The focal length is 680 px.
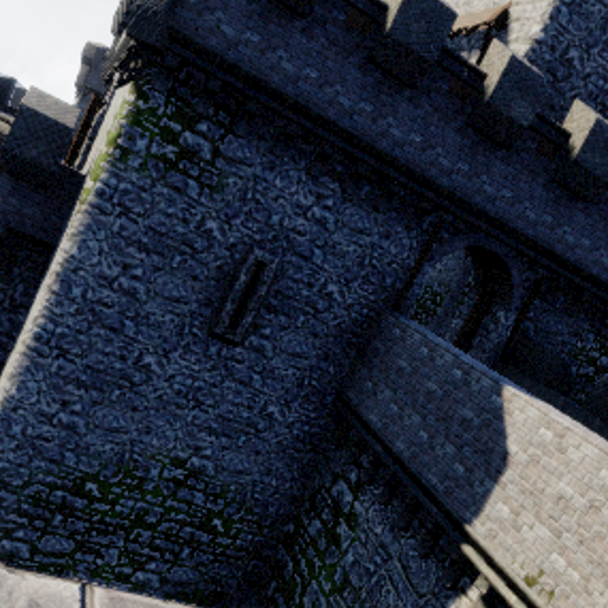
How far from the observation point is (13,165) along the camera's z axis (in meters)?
17.9

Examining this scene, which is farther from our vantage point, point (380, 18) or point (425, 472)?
point (380, 18)

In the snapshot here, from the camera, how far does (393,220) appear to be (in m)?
17.6

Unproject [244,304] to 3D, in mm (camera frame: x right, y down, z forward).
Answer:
(-1465, 51, 16859)

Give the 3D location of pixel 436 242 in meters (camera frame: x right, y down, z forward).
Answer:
(3.50, -1.58, 18.15)

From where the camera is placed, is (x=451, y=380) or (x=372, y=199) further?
(x=372, y=199)

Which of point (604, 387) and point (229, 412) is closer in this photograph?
point (604, 387)

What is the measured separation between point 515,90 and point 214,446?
1159cm

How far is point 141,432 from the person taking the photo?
17.0 metres

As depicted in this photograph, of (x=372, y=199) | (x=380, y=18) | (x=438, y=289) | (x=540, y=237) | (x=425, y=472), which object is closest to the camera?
(x=425, y=472)

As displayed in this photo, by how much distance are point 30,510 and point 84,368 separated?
12.9ft

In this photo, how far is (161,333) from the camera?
54.3 ft

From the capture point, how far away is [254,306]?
16.8 m

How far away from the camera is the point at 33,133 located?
17711 mm

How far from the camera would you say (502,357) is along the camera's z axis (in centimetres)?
1954

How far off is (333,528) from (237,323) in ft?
18.5

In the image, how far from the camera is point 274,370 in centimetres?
1769

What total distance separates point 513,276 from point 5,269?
46.1 ft

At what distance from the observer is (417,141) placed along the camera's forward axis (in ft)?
55.1

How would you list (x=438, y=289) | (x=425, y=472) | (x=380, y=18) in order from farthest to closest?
1. (x=438, y=289)
2. (x=380, y=18)
3. (x=425, y=472)

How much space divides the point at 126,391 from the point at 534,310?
37.9 ft

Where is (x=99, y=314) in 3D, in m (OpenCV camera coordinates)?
(-4.77, 0.30, 16.02)

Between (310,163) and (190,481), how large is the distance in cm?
869
